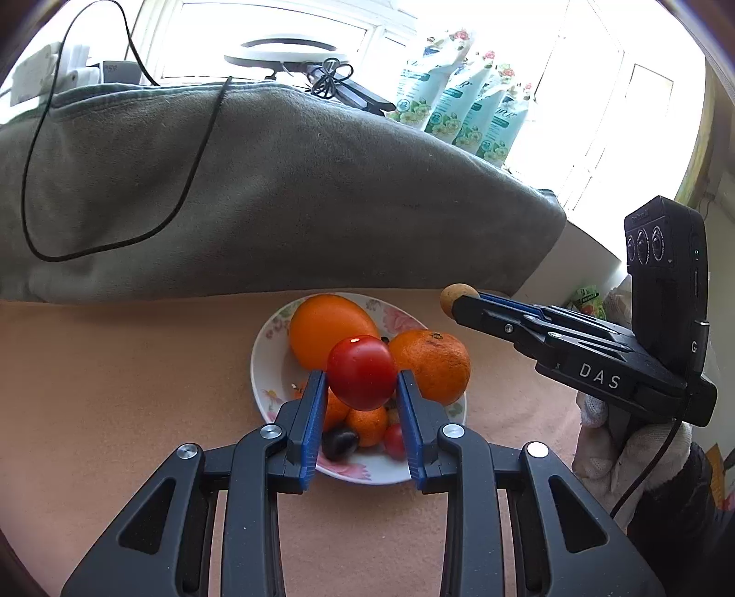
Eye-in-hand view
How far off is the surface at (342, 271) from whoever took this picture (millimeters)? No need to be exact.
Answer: 280
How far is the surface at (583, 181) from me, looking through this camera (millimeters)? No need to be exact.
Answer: 1333
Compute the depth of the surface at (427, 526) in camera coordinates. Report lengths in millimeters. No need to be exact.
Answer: 155
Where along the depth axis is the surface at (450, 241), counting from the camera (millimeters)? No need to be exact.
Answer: 308
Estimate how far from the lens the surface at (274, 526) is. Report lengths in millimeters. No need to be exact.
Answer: 48
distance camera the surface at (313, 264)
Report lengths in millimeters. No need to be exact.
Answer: 253
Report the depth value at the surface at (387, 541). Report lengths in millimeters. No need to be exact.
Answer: 141
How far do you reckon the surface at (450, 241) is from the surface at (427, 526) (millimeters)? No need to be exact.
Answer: 285
